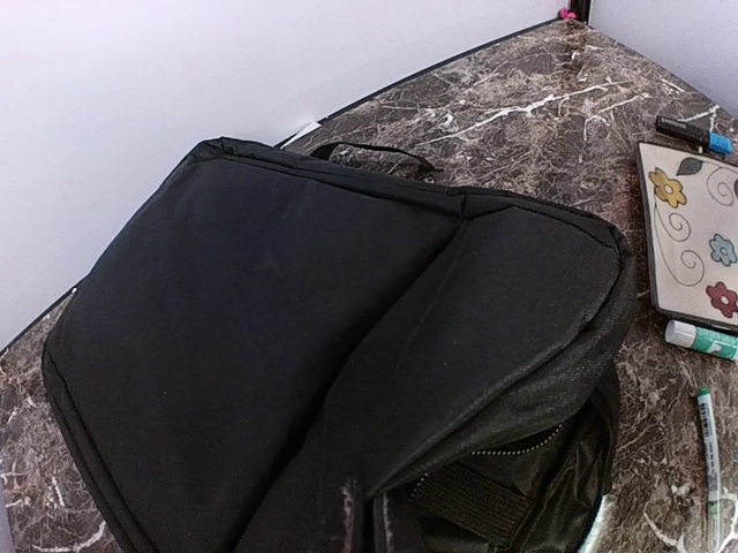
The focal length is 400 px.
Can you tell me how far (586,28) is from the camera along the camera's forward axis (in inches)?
19.35

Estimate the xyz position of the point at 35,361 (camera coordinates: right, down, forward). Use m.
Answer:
(-0.436, 0.112, 0.400)

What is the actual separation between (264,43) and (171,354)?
1.126ft

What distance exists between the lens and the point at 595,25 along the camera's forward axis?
1.795 ft

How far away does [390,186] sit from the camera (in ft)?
1.019

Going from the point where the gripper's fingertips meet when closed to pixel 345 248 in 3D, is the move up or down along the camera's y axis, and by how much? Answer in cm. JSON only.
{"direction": "up", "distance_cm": 7.6}

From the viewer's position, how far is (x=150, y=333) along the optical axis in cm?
32.3

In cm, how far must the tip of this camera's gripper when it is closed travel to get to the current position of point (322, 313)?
18.8

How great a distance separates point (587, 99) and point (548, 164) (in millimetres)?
143

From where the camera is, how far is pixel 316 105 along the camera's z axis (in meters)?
0.480

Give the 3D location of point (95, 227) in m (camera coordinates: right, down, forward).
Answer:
(-0.339, -0.064, 0.428)

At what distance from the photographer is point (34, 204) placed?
357 millimetres

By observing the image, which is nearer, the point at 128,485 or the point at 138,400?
the point at 128,485

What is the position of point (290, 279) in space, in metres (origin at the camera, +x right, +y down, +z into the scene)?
(-0.053, 0.001, 0.300)

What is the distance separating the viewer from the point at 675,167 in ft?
1.043

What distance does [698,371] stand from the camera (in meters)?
0.236

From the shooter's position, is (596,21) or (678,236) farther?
(596,21)

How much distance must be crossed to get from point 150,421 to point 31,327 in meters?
0.361

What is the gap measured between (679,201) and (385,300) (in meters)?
0.321

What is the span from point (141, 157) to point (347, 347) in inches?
13.58

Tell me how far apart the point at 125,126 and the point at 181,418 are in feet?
1.046

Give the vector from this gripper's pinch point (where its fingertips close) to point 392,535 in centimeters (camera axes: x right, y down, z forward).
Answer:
(0.4, -0.4, -2.6)

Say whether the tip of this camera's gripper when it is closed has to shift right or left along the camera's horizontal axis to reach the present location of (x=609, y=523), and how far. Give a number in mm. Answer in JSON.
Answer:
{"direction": "right", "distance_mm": 177}

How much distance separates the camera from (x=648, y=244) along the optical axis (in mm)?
282

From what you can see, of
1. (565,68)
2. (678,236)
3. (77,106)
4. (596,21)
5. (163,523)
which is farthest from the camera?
(596,21)

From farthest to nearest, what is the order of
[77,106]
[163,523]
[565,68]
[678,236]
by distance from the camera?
[565,68] → [77,106] → [678,236] → [163,523]

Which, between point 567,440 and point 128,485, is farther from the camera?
point 128,485
